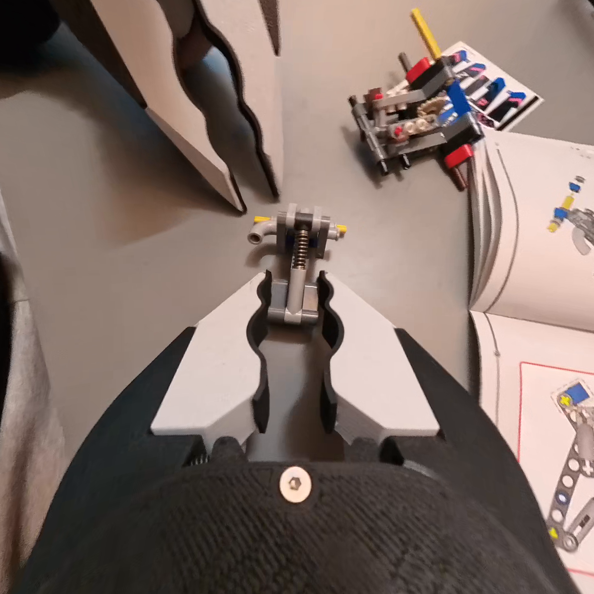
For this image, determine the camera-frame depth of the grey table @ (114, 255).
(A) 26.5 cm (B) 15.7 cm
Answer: (B)
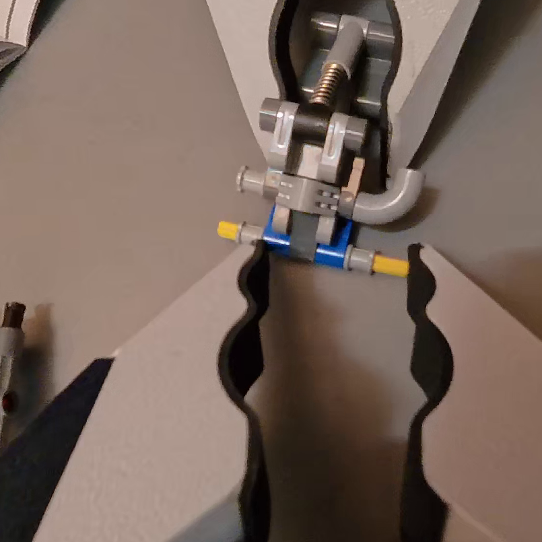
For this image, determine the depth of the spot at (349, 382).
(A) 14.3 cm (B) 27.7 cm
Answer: (A)
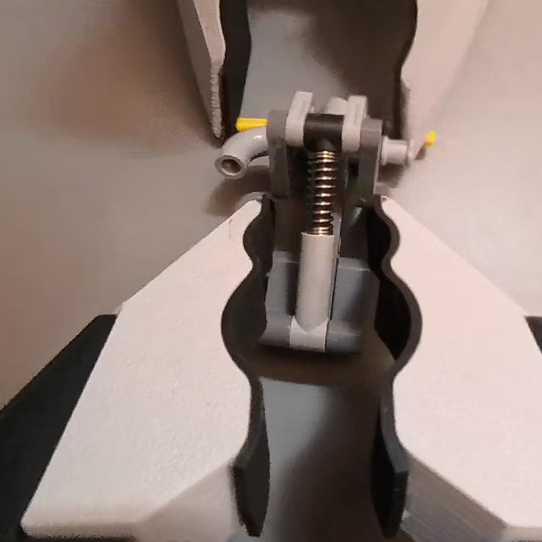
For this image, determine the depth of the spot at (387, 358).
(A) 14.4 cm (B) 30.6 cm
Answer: (A)
